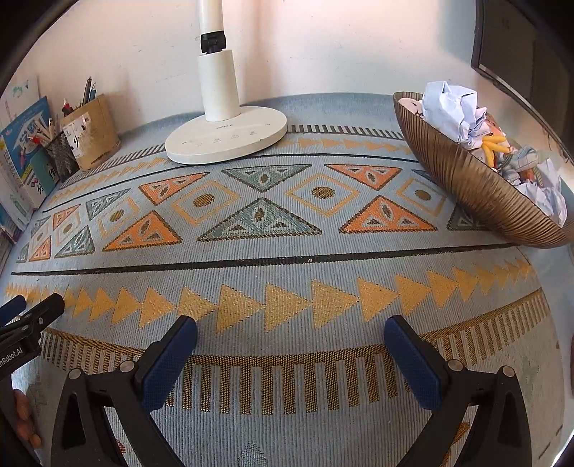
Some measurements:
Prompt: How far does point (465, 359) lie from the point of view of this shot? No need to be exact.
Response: 9 cm.

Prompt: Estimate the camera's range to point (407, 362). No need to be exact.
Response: 8 cm.

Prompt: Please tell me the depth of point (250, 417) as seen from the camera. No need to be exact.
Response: 8 cm.

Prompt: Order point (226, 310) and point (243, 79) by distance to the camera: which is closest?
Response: Point (226, 310).

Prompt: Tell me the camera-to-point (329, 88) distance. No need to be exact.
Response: 29 cm.

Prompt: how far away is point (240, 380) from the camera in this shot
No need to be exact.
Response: 10 cm.

